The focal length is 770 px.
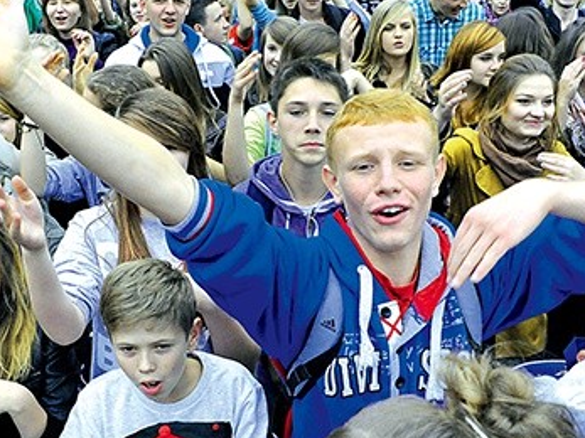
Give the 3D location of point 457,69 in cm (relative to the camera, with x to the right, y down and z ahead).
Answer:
(82, -74, 395)

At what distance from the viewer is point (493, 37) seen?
12.6ft

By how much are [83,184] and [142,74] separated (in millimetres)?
561

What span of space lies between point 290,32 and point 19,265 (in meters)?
2.42

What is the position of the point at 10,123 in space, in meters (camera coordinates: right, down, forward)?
(-1.28, -0.43, 3.43)

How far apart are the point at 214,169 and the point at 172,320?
4.45 ft

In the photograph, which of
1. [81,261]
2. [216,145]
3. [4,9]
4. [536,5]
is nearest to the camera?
[4,9]

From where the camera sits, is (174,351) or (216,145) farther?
(216,145)

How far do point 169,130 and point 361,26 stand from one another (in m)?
3.82

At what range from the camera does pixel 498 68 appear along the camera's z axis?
3.66 metres

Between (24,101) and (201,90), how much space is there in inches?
103

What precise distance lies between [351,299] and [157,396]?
671 millimetres

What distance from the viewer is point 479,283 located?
64.5 inches

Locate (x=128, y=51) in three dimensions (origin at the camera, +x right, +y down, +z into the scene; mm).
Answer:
(-1029, -1054, 4805)

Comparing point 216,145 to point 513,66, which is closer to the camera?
point 513,66

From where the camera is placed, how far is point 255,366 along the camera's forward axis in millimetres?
2391

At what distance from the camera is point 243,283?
143cm

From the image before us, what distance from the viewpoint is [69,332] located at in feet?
6.78

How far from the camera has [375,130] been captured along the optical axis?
1.60m

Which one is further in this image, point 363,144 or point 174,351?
point 174,351

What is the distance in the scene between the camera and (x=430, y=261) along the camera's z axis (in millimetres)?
1641

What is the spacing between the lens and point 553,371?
212 cm

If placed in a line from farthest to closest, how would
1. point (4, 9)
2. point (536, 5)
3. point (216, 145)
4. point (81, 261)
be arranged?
1. point (536, 5)
2. point (216, 145)
3. point (81, 261)
4. point (4, 9)
